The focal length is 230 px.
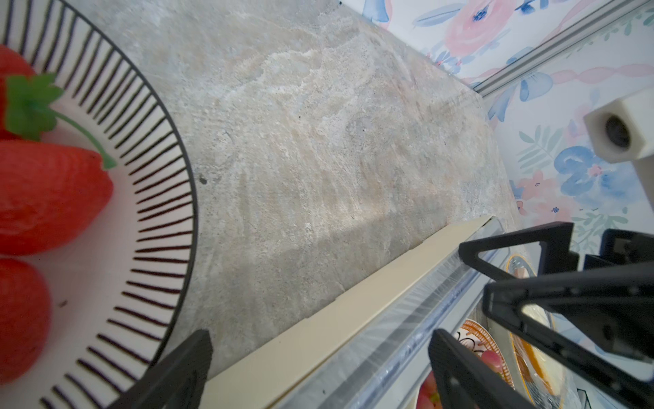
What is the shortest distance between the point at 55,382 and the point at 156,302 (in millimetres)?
45

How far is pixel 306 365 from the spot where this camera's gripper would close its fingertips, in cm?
1.7

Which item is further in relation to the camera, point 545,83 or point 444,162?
point 545,83

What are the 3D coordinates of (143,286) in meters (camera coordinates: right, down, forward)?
(-0.085, 0.035, 0.109)

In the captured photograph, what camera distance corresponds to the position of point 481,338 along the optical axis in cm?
24.4

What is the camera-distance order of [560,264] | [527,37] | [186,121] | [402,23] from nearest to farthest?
[186,121]
[560,264]
[402,23]
[527,37]

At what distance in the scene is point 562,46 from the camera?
510 millimetres

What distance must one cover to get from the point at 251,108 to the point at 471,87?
69.0 centimetres

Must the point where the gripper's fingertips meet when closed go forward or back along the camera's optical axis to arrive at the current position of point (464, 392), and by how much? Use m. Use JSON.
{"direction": "back", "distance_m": 0.021}

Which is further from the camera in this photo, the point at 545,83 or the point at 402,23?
the point at 545,83

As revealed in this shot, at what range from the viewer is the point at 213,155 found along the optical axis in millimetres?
156

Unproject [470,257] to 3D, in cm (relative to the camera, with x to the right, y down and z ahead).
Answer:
(12.9, 4.0, 19.9)

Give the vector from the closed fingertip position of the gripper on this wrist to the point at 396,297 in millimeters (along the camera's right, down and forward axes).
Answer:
(46, 2, 47)

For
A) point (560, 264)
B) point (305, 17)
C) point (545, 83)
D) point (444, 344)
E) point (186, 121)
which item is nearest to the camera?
point (444, 344)

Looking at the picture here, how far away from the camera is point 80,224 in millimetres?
98

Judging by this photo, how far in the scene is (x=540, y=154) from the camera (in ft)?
1.845

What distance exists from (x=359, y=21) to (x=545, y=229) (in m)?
0.317

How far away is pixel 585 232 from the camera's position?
1.692 ft

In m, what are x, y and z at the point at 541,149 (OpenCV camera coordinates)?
(0.537, -0.134, 0.560)

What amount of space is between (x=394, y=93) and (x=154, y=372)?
0.362 m

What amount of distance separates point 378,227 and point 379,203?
0.087 feet

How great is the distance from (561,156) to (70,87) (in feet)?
2.636

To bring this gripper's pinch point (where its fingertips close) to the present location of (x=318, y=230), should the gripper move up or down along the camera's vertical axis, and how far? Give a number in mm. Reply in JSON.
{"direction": "up", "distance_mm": 32}

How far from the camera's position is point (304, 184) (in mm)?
195

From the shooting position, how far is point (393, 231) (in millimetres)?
252

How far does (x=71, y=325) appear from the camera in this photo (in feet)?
0.333
